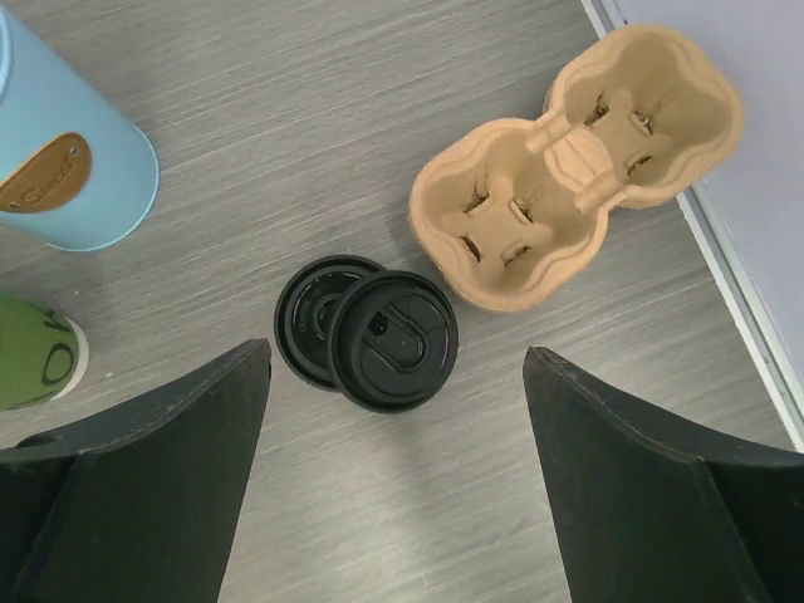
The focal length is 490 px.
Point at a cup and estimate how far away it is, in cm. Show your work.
Position in the image: (43, 346)
Opposite edges: (43, 308), (43, 401)
Size in pixels = 401 - 308 = 93 px
Actual size ≈ 5.9 cm
Depth = focal length · actual size / size in pixels = 490 · 5.9 / 93 = 31.1 cm
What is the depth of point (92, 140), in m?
0.280
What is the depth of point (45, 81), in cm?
24.3
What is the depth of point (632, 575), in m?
0.082
